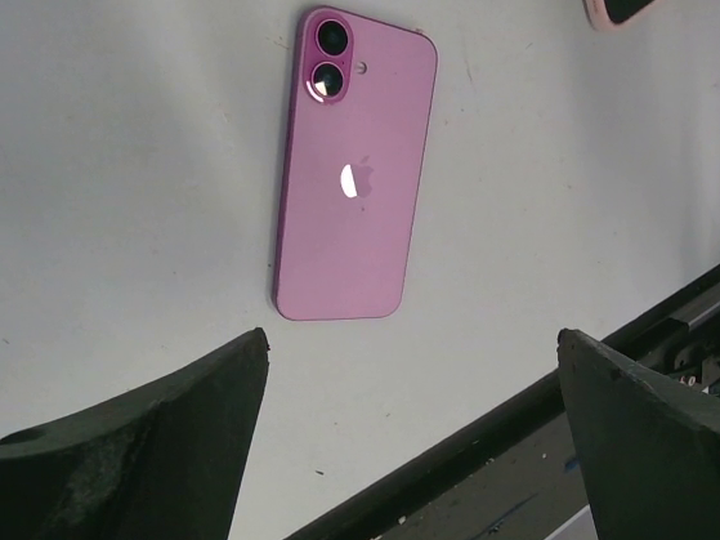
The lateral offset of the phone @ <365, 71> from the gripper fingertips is 0.022 m to the left.
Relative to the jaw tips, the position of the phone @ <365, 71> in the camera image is higher.
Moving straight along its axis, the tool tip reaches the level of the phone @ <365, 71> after 0.144 m.
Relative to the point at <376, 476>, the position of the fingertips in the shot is higher.
